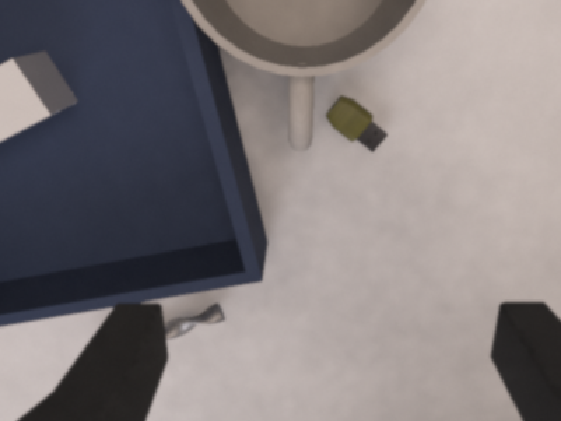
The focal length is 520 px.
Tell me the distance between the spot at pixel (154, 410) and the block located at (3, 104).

217 millimetres.

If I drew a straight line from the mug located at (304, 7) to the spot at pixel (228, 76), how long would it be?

50 millimetres.

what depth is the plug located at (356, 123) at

258 millimetres.

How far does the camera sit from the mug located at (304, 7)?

244 millimetres.

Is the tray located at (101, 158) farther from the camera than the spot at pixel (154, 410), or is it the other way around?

The spot at pixel (154, 410).

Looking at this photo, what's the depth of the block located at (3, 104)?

238 millimetres.

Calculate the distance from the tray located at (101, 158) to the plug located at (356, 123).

135 millimetres.

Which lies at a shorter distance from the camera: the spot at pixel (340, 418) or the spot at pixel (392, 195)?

The spot at pixel (392, 195).

